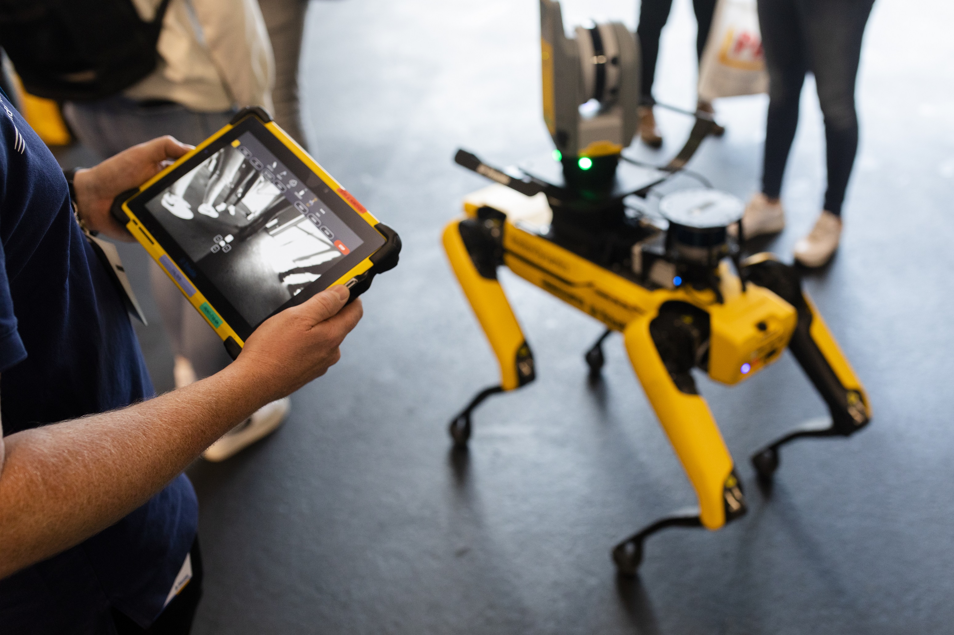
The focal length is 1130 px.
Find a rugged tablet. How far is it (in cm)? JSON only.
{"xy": [253, 228], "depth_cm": 115.3}
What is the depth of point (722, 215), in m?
1.451
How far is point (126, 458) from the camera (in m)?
0.933
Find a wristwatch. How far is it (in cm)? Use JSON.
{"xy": [74, 199], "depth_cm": 118.8}
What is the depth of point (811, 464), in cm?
172.8
